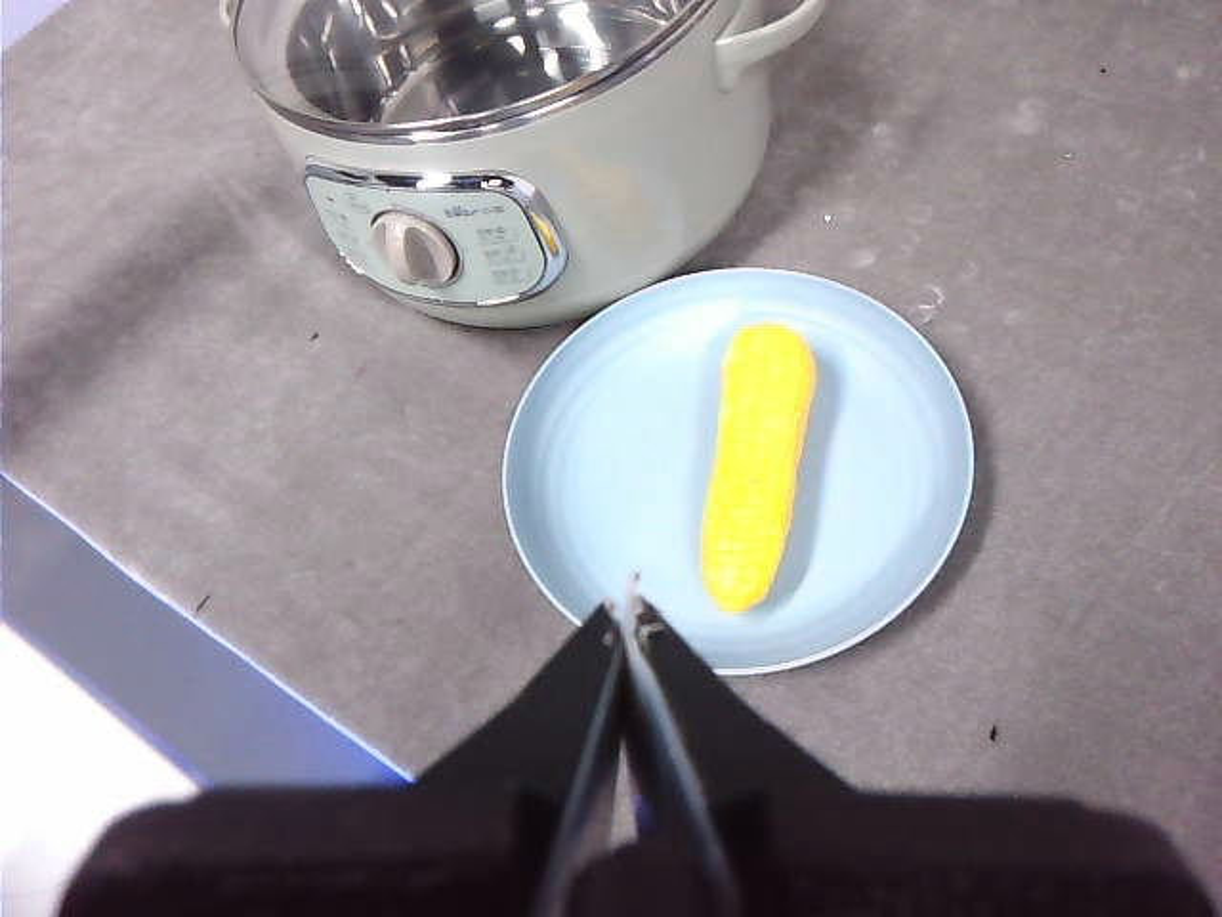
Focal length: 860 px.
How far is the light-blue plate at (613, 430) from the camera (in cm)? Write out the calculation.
Real span ≈ 19.9 cm
Opposite edges: (528, 388), (954, 541)
Apparent span = √((954 - 528)² + (541 - 388)²) = 453 px
Distance = focal length × real span / apparent span = 860 × 19.9 / 453 = 37.8 cm
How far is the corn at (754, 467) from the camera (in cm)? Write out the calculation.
Real span ≈ 3.4 cm
Opposite edges: (714, 462), (797, 473)
Apparent span = √((797 - 714)² + (473 - 462)²) = 84 px
Distance = focal length × real span / apparent span = 860 × 3.4 / 84 = 34.8 cm
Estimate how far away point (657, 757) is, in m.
0.095
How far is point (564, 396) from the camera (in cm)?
41.3
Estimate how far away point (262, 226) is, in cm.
53.7
